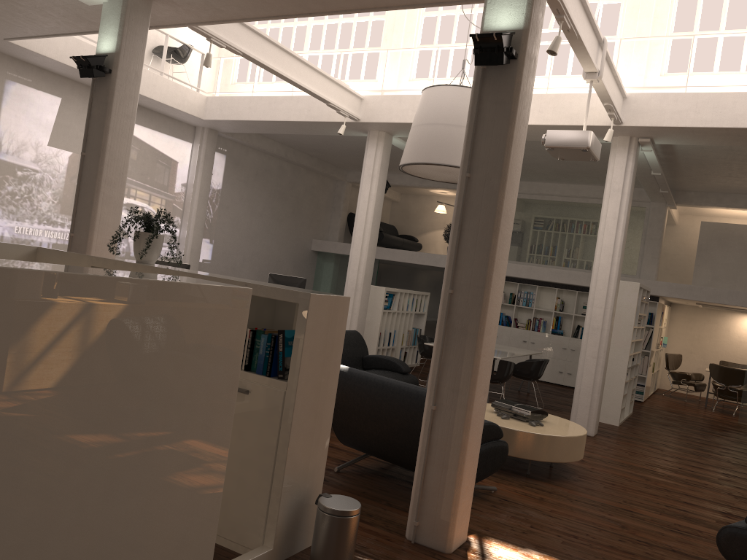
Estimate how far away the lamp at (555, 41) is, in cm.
662.0
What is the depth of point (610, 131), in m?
9.672
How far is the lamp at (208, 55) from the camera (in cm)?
891.4
